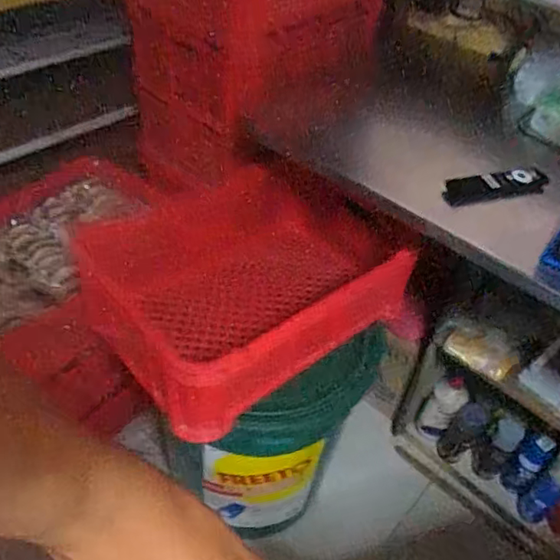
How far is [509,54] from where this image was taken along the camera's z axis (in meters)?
1.135

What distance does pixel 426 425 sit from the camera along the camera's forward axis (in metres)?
1.411

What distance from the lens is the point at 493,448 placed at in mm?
1354

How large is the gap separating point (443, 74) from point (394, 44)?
0.139 metres

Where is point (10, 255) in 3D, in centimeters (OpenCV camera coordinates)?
(-55.2, -5.0, 115.0)

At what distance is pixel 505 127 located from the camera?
118.0 cm

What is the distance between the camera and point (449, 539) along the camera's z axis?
1.369 meters

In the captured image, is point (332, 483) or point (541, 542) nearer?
point (541, 542)

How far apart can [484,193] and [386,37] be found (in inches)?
24.94

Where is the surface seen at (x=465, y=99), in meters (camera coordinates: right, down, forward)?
(0.443, -0.430, 1.339)

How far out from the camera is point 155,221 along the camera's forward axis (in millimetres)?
917

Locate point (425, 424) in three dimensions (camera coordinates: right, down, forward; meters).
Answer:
(0.366, 0.362, 1.409)

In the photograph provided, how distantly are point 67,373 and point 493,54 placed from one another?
106.4 centimetres

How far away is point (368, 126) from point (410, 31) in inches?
11.59

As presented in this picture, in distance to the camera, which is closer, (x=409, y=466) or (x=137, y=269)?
(x=137, y=269)

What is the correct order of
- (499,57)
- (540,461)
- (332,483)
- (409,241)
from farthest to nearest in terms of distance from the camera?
(332,483)
(540,461)
(499,57)
(409,241)

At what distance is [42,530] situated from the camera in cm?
31.1

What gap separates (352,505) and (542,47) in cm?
113.2

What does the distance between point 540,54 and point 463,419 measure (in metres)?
0.834

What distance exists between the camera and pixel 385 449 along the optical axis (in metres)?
1.448

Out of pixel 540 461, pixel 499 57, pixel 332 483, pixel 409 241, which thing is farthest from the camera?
pixel 332 483

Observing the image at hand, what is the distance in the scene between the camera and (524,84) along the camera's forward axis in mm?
1100
